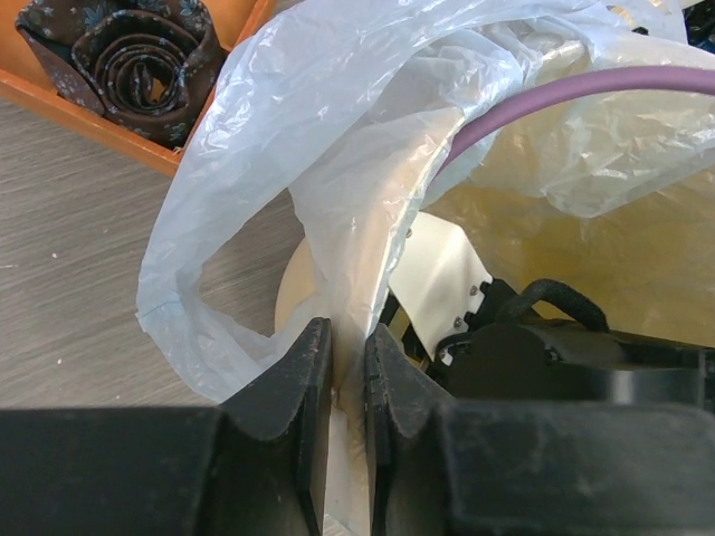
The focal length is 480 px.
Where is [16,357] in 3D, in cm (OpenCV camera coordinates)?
(-23.1, 6.1, 32.1)

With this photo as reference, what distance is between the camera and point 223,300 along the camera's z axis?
0.364 m

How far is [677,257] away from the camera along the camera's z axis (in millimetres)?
255

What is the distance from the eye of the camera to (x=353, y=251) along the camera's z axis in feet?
0.456

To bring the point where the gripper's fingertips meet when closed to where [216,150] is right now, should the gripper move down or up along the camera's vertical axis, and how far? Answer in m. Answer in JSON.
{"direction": "up", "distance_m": 0.058}

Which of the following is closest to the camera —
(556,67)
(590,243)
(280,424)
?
(280,424)

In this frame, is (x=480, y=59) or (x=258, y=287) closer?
(x=480, y=59)

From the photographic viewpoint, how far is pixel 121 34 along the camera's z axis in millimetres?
308

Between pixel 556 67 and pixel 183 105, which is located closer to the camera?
pixel 556 67

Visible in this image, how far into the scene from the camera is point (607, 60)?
164 mm

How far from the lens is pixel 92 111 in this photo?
0.296 metres

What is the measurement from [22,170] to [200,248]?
237 mm

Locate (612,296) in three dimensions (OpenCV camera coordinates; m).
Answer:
(0.155, 0.017, 0.292)

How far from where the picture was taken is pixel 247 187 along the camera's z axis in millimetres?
165

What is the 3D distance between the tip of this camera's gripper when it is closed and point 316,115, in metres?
0.068

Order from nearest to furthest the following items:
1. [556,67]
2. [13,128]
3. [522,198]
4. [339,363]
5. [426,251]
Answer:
[339,363] → [556,67] → [426,251] → [522,198] → [13,128]

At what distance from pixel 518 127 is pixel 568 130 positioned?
0.020m

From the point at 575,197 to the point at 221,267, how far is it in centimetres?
24.9

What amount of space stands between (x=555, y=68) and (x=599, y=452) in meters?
0.159

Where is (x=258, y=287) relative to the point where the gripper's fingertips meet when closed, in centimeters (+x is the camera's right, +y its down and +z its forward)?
(-7.3, -0.4, 22.2)

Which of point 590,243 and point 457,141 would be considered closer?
point 457,141

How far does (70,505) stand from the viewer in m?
0.030

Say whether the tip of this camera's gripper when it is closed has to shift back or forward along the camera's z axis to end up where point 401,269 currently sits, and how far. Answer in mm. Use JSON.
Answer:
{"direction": "forward", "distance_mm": 78}

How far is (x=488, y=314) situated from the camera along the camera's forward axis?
0.255m

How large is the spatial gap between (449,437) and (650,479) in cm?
1.3

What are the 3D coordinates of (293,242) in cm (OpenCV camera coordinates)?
(-5.1, -2.0, 38.1)
